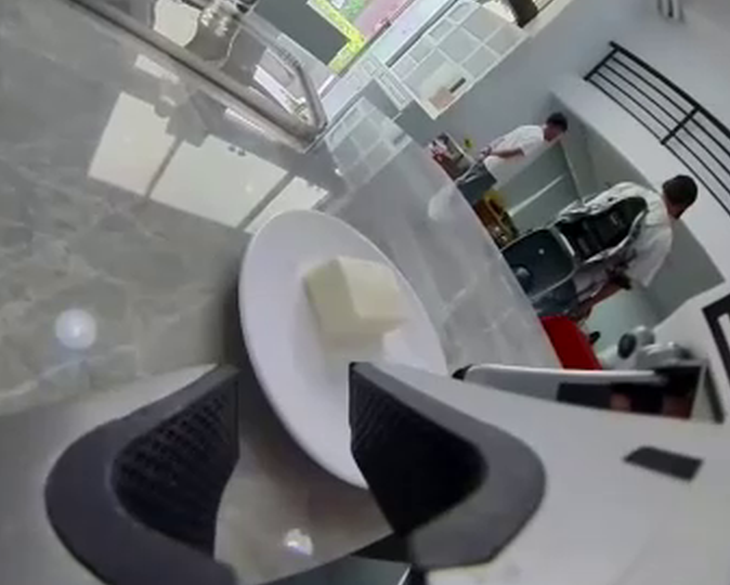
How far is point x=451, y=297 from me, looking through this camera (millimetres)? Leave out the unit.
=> 353
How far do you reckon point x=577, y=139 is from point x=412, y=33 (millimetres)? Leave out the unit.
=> 3890
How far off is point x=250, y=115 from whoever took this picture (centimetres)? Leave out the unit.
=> 21.8
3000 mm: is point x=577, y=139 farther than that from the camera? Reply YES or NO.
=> YES
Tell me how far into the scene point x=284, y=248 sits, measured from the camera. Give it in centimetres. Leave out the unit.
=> 16.4
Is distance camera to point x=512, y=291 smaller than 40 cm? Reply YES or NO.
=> NO
